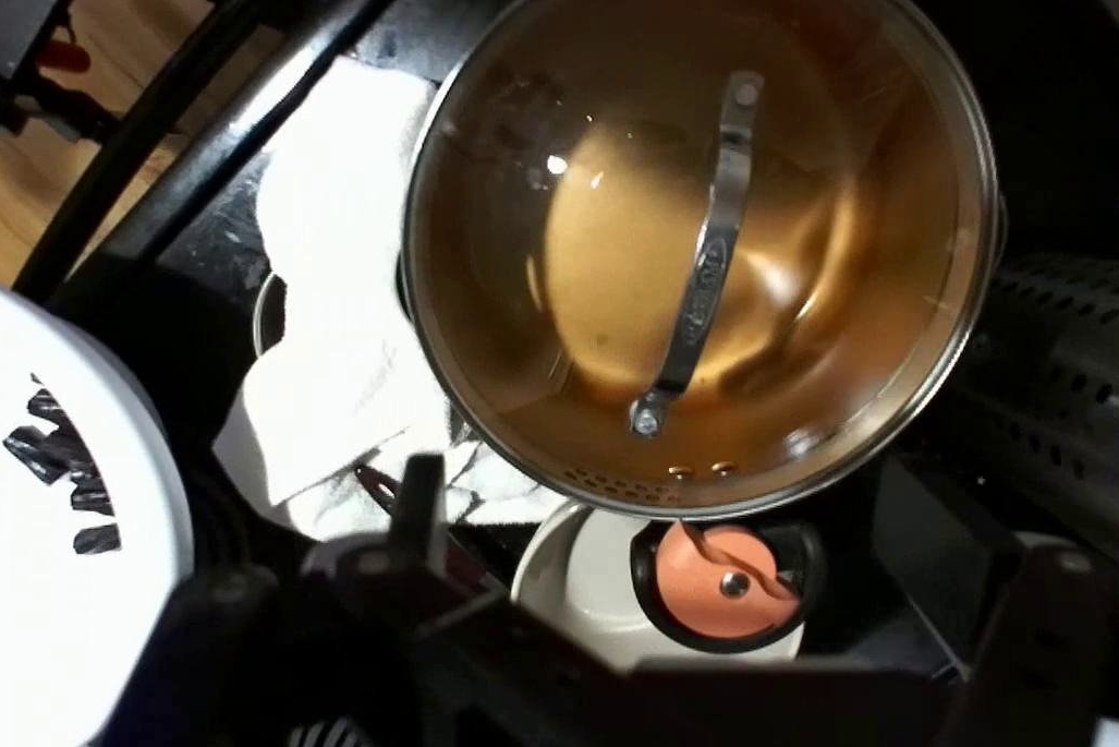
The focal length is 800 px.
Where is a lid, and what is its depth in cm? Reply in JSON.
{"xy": [706, 273], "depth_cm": 26.0}
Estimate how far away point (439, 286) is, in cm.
34.7
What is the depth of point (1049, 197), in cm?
43.5
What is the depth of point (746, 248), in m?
0.421
